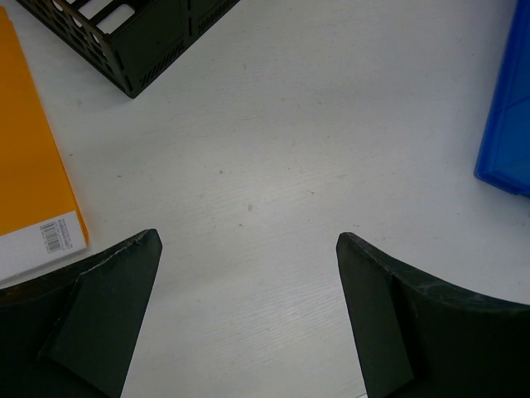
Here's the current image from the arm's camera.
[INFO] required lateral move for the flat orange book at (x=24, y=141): Left
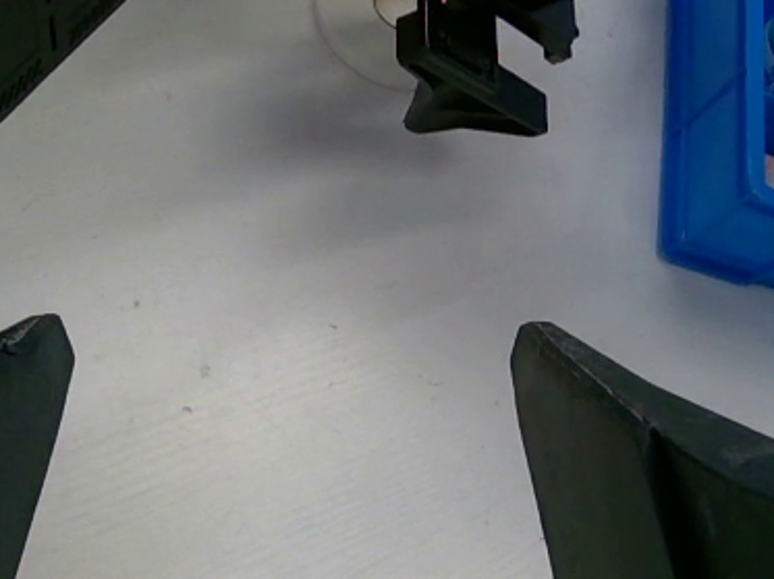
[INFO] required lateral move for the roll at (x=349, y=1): Right
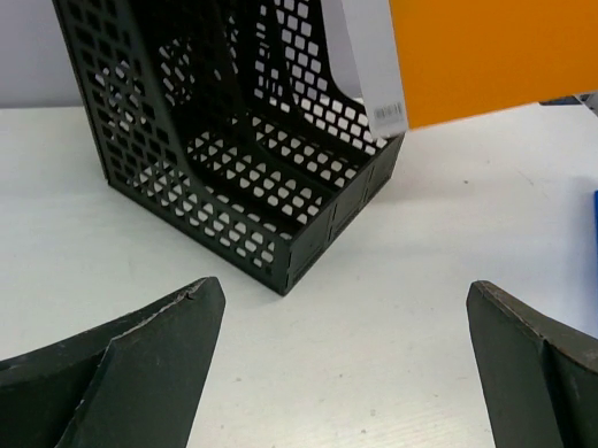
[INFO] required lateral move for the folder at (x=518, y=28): Right
